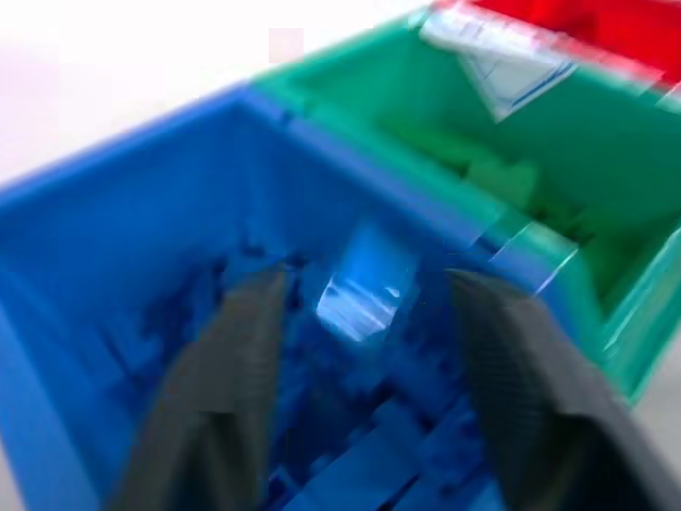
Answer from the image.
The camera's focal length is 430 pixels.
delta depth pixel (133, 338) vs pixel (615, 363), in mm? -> 37 mm
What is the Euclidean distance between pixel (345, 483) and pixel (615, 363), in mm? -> 95 mm
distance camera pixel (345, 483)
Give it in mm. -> 142 mm
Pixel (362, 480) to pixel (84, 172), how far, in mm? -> 141 mm
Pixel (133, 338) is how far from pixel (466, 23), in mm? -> 227 mm
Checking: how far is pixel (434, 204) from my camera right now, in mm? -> 133 mm
